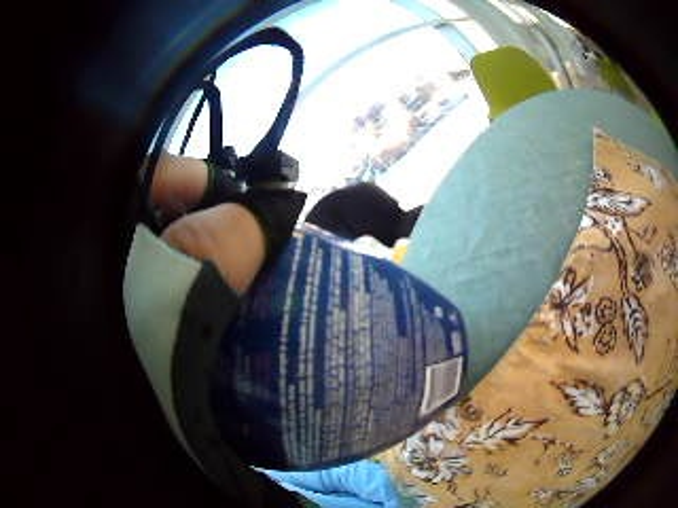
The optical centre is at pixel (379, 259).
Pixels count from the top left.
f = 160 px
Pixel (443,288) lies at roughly 184 mm from the camera.
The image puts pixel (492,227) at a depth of 151 mm.
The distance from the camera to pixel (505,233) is 137 mm.
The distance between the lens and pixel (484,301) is 139 mm.
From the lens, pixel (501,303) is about 124 mm away.
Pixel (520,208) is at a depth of 126 mm.
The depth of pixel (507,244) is 133 mm.
